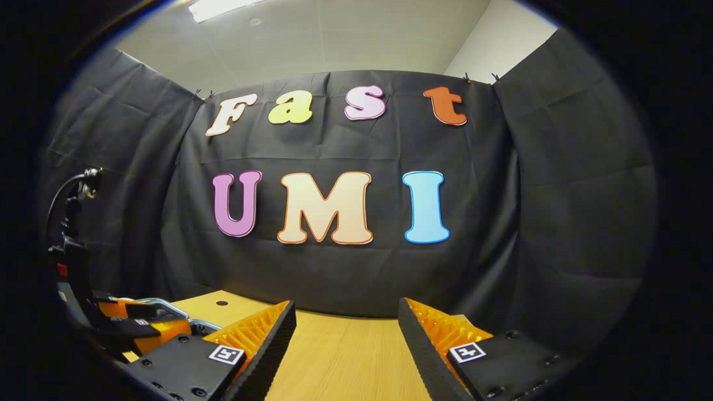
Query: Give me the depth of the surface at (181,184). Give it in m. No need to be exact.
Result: Estimated at 0.85 meters.
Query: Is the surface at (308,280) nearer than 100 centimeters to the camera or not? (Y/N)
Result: Y
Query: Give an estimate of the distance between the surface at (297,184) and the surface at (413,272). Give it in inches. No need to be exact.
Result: It comes to 24 inches.
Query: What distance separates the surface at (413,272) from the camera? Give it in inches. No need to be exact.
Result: It's roughly 28 inches from the lens.
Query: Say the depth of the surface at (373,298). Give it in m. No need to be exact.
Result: About 0.71 meters from the camera.
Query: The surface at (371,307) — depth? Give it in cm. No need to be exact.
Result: About 70 centimeters from the camera.
